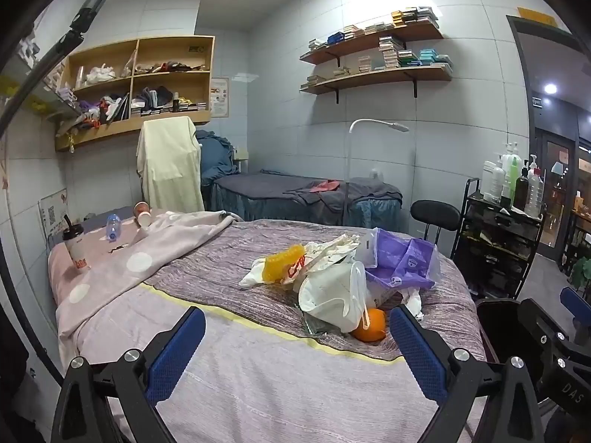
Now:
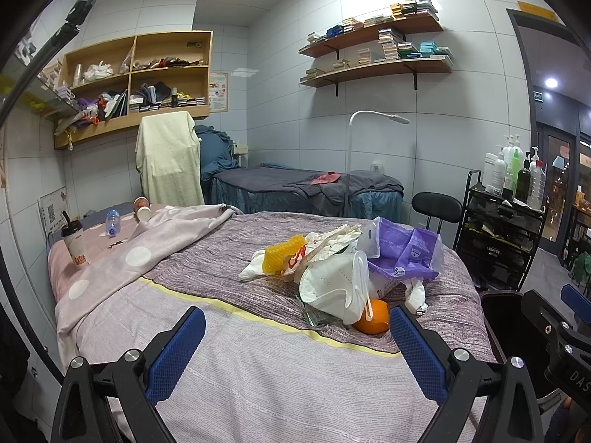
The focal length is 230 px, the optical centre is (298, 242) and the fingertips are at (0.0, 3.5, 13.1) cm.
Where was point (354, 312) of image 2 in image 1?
[351, 320]
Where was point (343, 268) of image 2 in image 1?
[341, 278]
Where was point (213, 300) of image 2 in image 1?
[214, 307]
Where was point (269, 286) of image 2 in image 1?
[268, 294]
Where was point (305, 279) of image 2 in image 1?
[304, 288]
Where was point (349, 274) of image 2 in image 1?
[347, 284]
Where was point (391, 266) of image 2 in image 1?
[388, 276]
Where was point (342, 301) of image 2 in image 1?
[340, 310]
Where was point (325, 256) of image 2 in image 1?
[323, 266]
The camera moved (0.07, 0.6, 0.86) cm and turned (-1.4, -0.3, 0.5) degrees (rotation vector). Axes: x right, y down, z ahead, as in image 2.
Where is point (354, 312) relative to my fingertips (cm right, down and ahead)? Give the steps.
Match in image 1: (351, 320)
Lens distortion: small
Without the rotation = (351, 320) rotated by (1.4, 0.3, -0.5) degrees = (352, 313)
Parallax in x = 352 − 354 = -2 px, too small to triangulate
Estimated depth ≈ 26.8 cm
Right of the camera ≈ 6.9 cm
Down from the camera ≈ 8.5 cm
Offset = (right, down, depth) − fingertips = (6.9, 8.5, 26.8) − (0.0, 3.5, 13.1) = (6.9, 5.0, 13.7) cm
Between the fingers? no
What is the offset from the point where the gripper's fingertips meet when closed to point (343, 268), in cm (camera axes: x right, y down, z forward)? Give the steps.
Match in image 1: (341, 278)
Lens distortion: small
Without the rotation = (341, 278) rotated by (1.4, 0.3, -0.5) degrees = (342, 272)
Parallax in y = 272 − 268 = 4 px, too small to triangulate
Estimated depth ≈ 29.0 cm
Right of the camera = (x − centre x) × depth / focal length = (343 − 298) × 29.0 / 230 = 5.7 cm
Down from the camera = (y − centre y) × depth / focal length = (268 − 242) × 29.0 / 230 = 3.3 cm
Offset = (right, down, depth) − fingertips = (5.7, 3.3, 29.0) − (0.0, 3.5, 13.1) = (5.7, -0.2, 15.9) cm
Between the fingers? no
